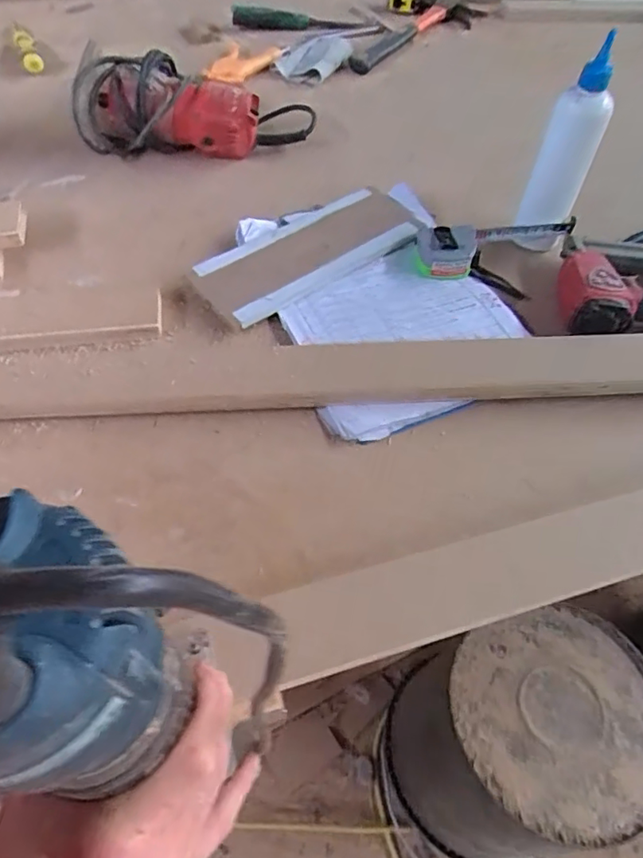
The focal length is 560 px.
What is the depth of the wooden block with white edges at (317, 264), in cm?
59.0
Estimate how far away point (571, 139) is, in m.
0.53
